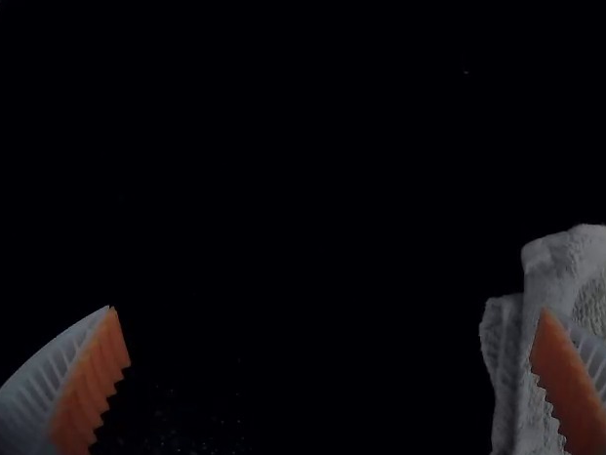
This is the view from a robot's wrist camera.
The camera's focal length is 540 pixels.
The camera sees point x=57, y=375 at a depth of 3.4 inches.
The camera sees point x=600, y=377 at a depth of 2.9 inches.
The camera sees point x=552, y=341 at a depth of 3.5 inches.
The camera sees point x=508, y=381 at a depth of 6.1 inches.
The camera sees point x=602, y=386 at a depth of 2.8 inches.
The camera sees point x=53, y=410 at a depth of 3.1 inches.
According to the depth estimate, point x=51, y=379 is 3.4 inches from the camera.
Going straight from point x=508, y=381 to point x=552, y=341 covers 2.9 inches.
